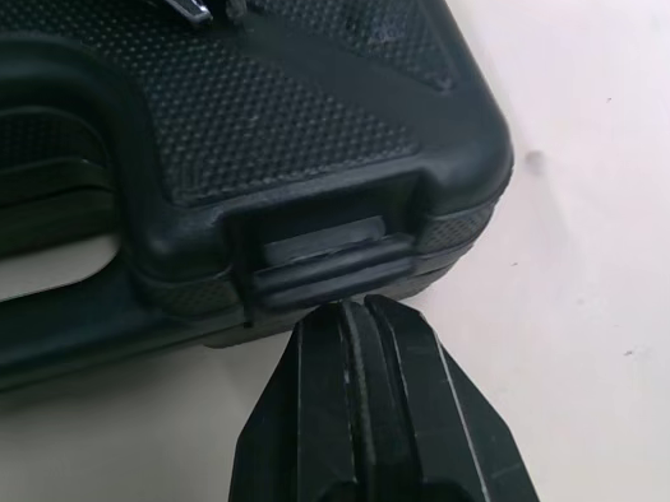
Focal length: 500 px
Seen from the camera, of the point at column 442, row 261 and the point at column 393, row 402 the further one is the point at column 442, row 261.
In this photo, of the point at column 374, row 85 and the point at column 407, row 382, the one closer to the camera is the point at column 407, row 382.
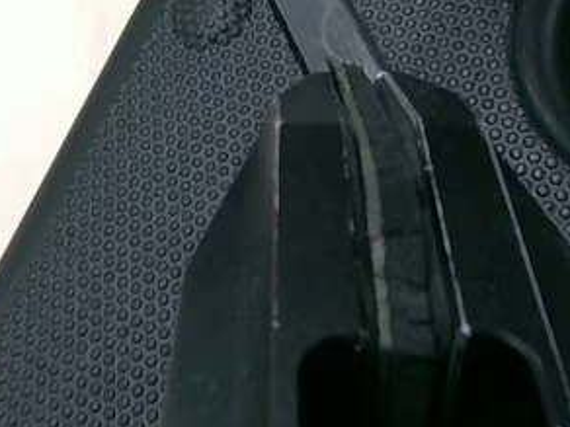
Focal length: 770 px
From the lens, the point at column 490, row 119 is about 9.7 cm away.
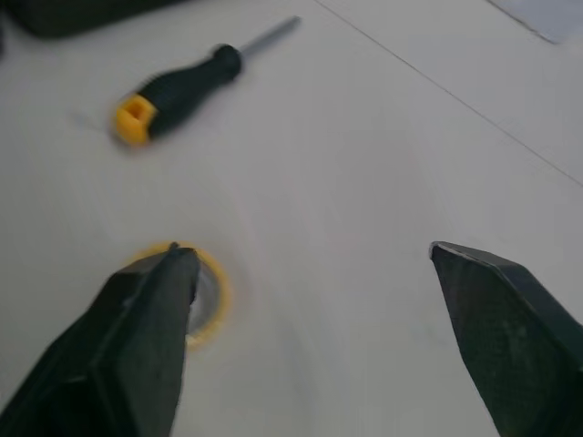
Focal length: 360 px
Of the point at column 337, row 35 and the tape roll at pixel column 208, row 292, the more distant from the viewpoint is the point at column 337, row 35.
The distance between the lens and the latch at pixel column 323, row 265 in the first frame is 9.2 cm.
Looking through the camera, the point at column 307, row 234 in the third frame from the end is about 8.9 cm away.
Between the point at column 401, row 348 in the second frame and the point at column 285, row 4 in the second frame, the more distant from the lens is the point at column 285, row 4 in the second frame.
